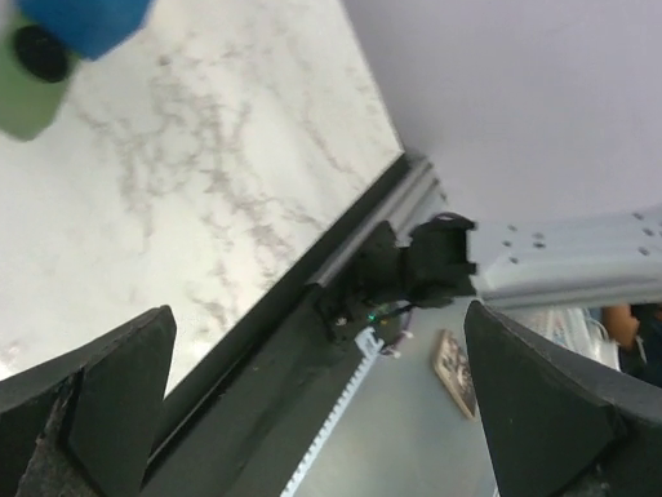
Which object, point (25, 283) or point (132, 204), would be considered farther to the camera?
point (132, 204)

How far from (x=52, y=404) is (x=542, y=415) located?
0.288 feet

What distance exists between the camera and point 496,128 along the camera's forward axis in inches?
30.44

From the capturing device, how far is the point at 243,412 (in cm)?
43.7

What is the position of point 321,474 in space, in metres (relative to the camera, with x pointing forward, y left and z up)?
(0.505, 0.009, -0.228)

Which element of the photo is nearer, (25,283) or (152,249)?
(25,283)

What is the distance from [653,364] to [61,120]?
1569 mm

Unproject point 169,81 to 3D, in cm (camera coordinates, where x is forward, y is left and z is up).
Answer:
(44.1, 14.2, 14.6)

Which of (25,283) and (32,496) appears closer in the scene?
(32,496)

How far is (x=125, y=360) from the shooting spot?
0.367 feet

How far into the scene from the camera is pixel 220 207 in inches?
18.19

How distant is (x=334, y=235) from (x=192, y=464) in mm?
301

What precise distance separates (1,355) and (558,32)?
71.5 centimetres

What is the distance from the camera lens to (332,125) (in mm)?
632

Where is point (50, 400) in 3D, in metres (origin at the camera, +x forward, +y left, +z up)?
(0.081, 0.046, -0.025)

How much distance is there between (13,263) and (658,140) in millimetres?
763

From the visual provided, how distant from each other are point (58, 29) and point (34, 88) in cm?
4.3

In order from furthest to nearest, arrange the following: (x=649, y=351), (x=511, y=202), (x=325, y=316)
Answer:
(x=649, y=351)
(x=511, y=202)
(x=325, y=316)

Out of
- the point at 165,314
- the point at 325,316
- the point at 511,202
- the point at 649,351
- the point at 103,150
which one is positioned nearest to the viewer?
the point at 165,314

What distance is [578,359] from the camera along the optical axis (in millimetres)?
100

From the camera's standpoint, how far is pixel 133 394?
0.116 m

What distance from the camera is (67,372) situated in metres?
0.093

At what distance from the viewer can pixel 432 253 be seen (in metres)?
0.527
